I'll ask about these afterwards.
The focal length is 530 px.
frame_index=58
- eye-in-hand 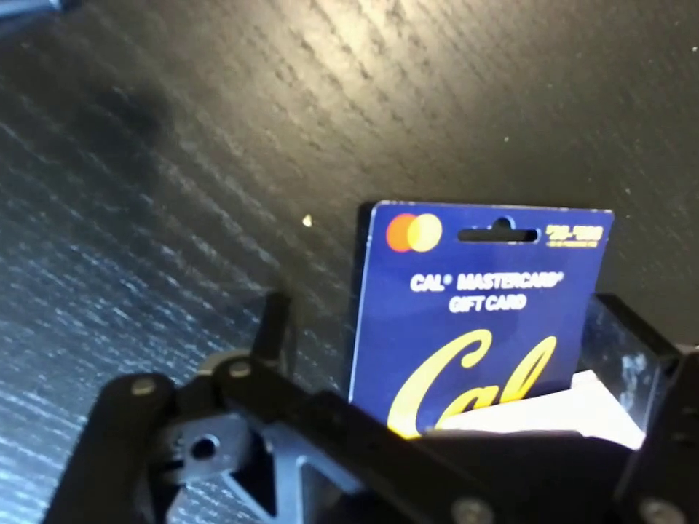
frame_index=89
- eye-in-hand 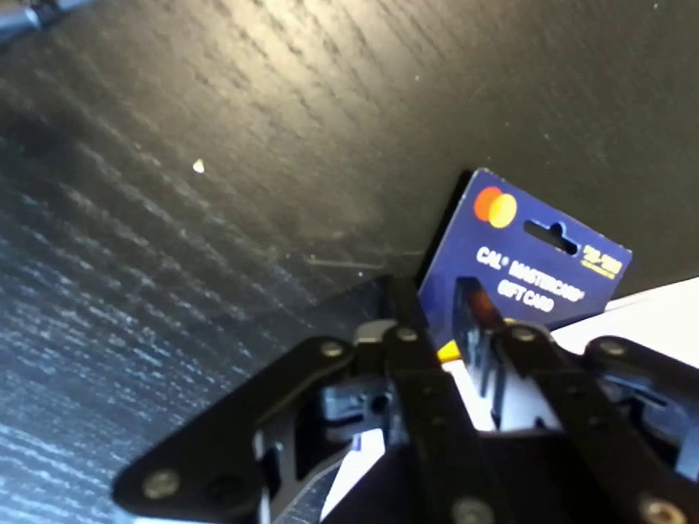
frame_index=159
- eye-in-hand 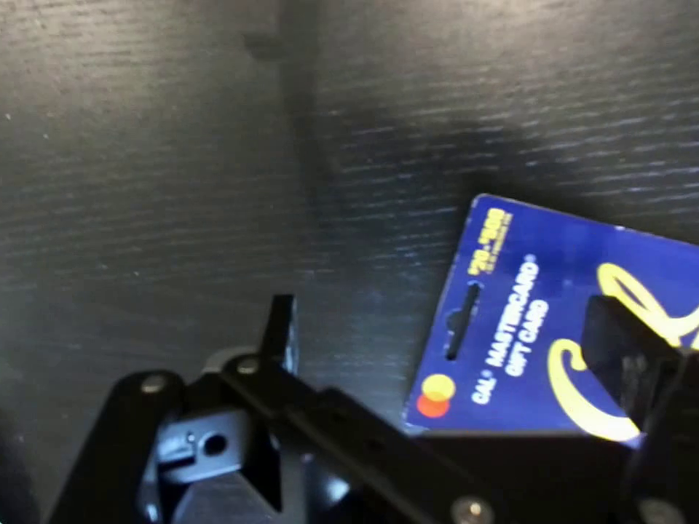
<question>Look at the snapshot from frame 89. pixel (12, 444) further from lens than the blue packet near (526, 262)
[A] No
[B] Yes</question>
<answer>A</answer>
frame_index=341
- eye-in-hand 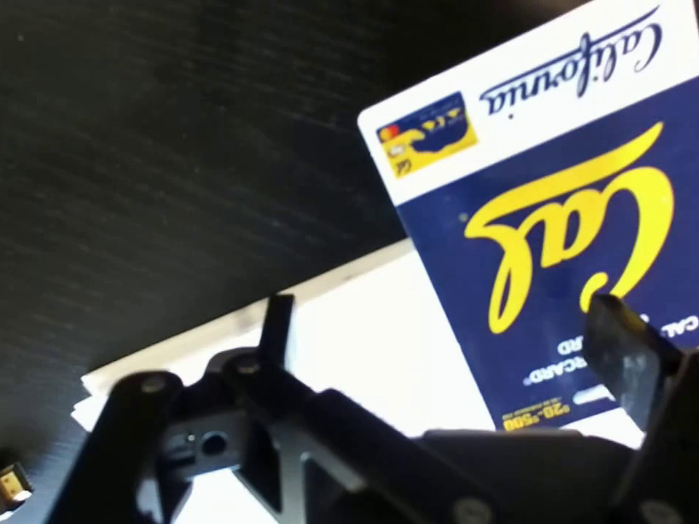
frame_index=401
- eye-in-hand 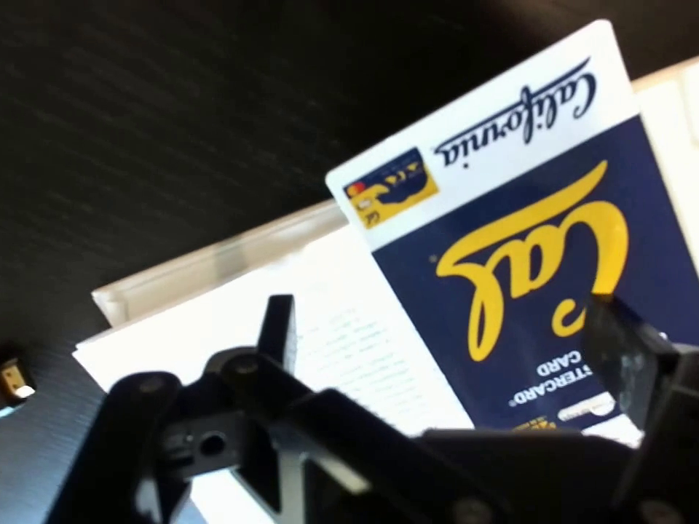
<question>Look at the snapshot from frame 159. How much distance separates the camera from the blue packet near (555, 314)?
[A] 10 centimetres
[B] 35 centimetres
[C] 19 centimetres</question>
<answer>C</answer>
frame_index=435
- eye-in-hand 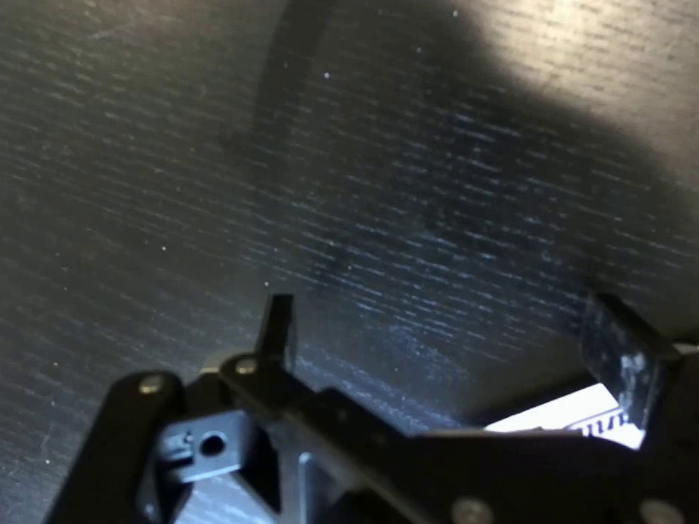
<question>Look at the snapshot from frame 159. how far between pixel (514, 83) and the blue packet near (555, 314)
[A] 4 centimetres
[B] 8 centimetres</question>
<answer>B</answer>
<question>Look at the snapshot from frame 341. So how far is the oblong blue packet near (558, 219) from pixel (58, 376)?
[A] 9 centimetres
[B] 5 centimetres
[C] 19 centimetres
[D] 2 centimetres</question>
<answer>C</answer>
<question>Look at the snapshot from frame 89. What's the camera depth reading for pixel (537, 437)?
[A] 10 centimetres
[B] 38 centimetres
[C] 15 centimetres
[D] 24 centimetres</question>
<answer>A</answer>
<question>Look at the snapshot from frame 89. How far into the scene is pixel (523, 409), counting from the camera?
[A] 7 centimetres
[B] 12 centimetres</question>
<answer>B</answer>
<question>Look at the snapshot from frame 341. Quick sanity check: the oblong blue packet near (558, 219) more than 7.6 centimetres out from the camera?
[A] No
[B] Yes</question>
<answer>B</answer>
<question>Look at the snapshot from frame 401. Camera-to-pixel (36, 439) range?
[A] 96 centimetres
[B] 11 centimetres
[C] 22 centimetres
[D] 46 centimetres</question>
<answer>C</answer>
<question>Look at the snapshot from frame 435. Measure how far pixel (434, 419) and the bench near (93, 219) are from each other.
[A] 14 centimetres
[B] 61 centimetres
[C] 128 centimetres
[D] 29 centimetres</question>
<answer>A</answer>
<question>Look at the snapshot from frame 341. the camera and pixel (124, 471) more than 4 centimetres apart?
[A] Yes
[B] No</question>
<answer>A</answer>
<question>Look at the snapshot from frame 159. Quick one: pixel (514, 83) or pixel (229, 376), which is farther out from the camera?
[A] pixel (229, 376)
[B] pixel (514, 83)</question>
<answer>B</answer>
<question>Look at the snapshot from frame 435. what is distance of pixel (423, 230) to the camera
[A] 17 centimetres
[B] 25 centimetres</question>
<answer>A</answer>
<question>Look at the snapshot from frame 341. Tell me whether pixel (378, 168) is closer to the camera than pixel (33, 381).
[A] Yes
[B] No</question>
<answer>A</answer>
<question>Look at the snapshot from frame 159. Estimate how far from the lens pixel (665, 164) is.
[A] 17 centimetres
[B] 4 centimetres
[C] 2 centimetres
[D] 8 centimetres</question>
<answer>A</answer>
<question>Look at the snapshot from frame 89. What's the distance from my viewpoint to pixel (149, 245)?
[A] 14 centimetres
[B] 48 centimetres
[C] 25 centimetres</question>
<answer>A</answer>
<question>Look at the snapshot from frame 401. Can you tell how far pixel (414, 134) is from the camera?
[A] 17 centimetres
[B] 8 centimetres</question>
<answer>A</answer>
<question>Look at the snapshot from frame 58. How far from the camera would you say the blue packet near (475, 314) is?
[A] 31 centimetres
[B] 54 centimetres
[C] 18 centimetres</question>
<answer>C</answer>
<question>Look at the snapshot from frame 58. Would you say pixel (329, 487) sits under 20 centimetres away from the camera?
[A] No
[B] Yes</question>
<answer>B</answer>
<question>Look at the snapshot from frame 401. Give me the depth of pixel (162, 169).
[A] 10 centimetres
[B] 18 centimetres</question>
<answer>B</answer>
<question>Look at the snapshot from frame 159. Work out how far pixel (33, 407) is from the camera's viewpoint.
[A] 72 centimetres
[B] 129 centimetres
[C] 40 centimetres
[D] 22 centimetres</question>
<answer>D</answer>
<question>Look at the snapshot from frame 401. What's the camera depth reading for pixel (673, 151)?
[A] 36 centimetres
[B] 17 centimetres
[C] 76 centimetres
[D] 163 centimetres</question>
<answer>B</answer>
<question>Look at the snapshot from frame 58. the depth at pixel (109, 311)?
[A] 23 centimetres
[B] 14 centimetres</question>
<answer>B</answer>
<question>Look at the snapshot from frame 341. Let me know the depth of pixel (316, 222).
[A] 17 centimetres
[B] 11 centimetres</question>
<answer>A</answer>
